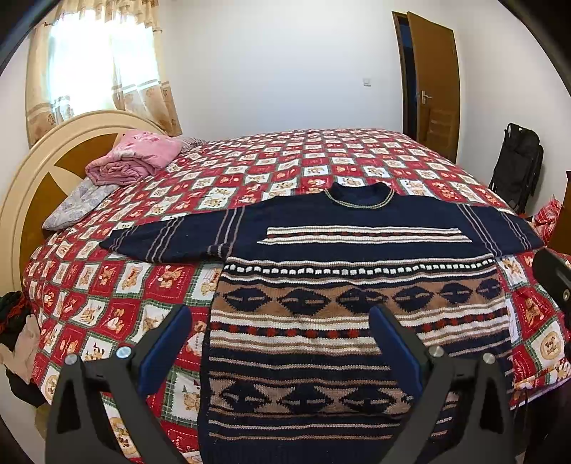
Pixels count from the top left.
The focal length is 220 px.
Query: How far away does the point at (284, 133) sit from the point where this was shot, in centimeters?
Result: 138.6 cm or so.
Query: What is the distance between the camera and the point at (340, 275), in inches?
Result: The camera is 11.5 in from the point at (340, 275).
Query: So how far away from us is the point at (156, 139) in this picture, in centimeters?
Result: I'd estimate 110.5 cm.
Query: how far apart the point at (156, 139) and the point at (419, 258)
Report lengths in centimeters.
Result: That's roughly 145.2 cm.
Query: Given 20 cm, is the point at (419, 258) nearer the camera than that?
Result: No.
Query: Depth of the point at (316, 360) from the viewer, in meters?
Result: Looks like 0.220 m.
